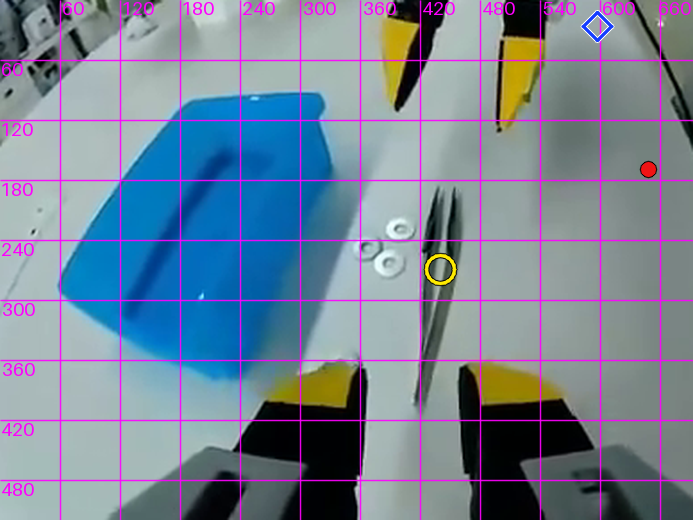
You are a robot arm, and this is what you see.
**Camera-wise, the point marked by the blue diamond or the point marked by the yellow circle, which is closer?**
point marked by the yellow circle

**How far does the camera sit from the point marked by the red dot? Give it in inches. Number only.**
7.1

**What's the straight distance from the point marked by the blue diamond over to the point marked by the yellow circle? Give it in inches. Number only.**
14.1

